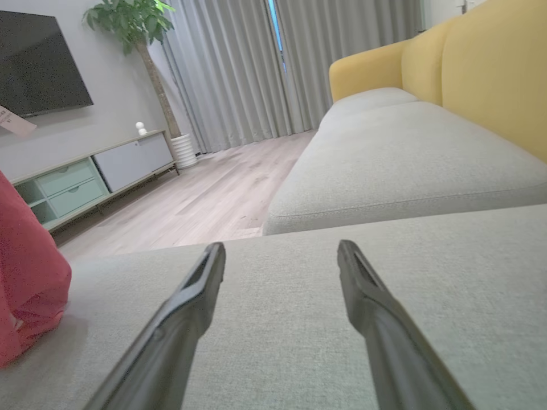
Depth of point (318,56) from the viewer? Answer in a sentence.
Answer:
The depth of point (318,56) is 330 cm.
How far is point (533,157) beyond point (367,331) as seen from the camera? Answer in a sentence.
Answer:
The front-to-back separation from point (367,331) back to point (533,157) is 42 cm.
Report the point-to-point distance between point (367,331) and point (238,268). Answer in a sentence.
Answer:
The actual distance between point (367,331) and point (238,268) is close to 27 cm.
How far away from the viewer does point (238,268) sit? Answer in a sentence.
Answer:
Point (238,268) lies at roughly 34 cm from the camera.
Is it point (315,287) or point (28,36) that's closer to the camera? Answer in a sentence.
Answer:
Comparing how far point (315,287) and point (28,36) are from the camera, the nearer is point (315,287).
